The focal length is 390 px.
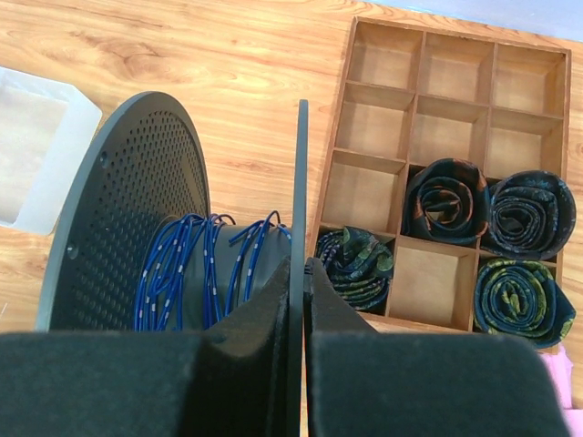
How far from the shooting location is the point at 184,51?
0.523 m

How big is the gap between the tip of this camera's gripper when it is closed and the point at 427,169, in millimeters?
273

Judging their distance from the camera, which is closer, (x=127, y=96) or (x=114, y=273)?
(x=114, y=273)

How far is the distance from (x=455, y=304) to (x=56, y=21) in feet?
2.065

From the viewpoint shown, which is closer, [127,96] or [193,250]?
[193,250]

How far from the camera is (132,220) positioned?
0.147m

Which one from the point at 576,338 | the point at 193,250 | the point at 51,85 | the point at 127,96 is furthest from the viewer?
the point at 127,96

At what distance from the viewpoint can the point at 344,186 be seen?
46.4cm

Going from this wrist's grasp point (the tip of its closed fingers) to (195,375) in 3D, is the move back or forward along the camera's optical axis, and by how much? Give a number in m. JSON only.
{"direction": "back", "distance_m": 0.115}

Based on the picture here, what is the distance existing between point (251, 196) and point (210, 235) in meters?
0.307

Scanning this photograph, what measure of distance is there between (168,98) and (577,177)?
0.484m

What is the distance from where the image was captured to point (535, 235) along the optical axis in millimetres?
399

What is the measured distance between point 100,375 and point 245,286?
0.404 feet

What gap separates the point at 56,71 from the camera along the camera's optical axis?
20.91 inches

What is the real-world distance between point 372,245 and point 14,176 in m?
0.443

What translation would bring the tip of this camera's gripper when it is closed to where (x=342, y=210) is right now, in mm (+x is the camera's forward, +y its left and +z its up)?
(308, -55, 28)

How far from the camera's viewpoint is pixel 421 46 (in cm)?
45.4

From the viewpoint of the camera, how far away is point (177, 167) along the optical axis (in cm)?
18.3

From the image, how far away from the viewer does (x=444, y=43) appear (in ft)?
1.517

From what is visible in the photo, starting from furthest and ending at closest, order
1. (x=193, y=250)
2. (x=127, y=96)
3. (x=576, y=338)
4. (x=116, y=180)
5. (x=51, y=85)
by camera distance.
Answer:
(x=127, y=96)
(x=51, y=85)
(x=576, y=338)
(x=193, y=250)
(x=116, y=180)

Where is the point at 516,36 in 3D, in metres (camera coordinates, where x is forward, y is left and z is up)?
(0.491, -0.298, 0.240)

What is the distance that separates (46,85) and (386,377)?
0.561 meters

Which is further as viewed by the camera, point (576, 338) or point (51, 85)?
point (51, 85)

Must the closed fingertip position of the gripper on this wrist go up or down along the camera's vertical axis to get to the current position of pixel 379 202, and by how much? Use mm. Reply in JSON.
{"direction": "up", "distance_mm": 37}

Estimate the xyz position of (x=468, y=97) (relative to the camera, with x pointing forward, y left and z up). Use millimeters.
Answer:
(476, -224, 152)

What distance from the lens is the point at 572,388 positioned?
39.9 centimetres

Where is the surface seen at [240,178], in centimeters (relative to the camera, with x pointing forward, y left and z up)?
(48.0, 6.0, 4.8)
